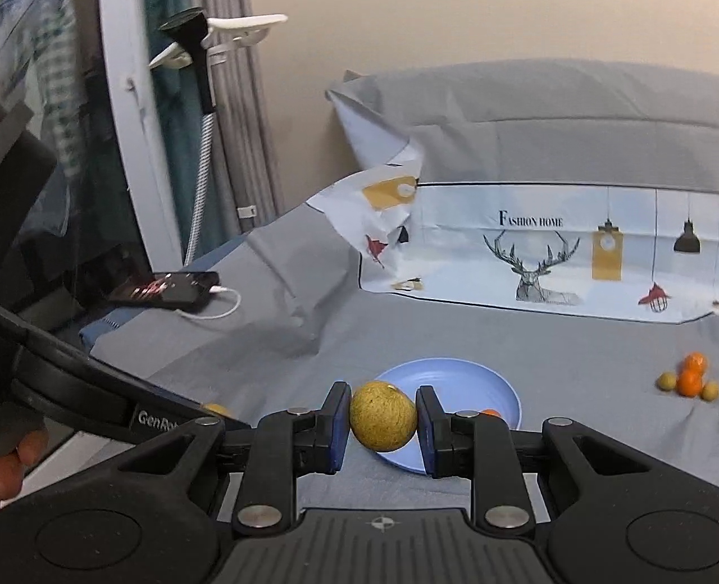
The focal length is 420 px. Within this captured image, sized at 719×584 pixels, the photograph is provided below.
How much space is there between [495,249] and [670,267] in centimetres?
35.5

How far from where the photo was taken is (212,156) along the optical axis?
3.312ft

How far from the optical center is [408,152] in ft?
2.605

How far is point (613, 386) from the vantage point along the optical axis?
47.6 centimetres

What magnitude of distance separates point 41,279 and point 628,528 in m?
1.826

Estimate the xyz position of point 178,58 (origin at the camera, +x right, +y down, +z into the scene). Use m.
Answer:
(-0.445, -0.561, 0.835)

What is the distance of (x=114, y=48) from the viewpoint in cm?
90.6

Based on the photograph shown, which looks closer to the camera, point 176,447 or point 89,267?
point 176,447

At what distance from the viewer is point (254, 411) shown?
50.7 cm

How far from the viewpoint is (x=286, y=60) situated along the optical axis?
1.066 metres

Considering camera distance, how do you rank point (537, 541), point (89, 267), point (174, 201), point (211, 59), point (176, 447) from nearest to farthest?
point (537, 541)
point (176, 447)
point (211, 59)
point (174, 201)
point (89, 267)

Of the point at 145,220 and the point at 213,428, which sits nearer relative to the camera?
the point at 213,428

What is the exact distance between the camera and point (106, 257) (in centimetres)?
155.5

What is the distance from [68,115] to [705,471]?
187.4 cm

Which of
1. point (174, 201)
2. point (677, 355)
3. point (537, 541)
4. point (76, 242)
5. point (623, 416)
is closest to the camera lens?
point (537, 541)

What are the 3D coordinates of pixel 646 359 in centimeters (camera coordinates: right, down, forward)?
(41.5, 9.8, 50.2)

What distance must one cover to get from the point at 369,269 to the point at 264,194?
56.7 centimetres

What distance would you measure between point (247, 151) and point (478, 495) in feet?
3.925

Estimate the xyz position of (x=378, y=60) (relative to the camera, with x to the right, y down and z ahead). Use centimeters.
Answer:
(4.0, -57.9, 93.9)

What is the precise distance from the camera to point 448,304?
73.1cm

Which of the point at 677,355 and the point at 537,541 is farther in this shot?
the point at 677,355

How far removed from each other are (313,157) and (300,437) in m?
1.157

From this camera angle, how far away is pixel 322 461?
9.4cm
